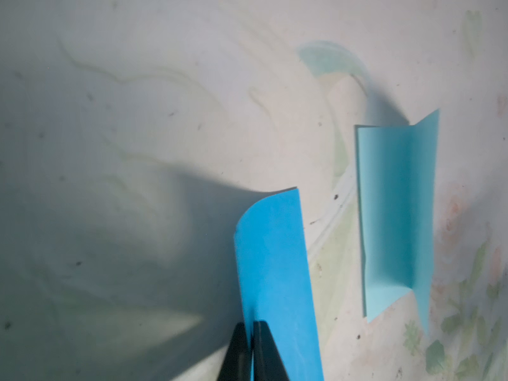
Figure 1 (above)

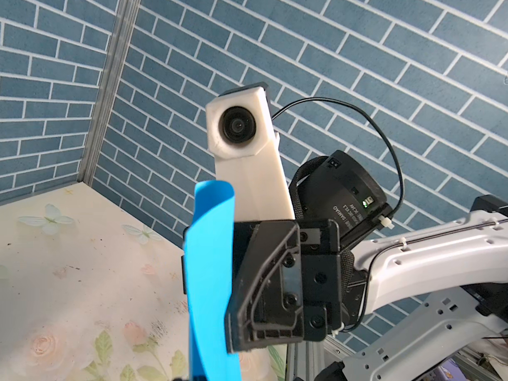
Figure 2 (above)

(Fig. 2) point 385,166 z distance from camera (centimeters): 68
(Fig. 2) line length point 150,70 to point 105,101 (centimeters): 15
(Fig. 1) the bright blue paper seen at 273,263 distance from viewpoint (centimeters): 10
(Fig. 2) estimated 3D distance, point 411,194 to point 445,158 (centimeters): 8
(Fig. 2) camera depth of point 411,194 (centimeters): 68
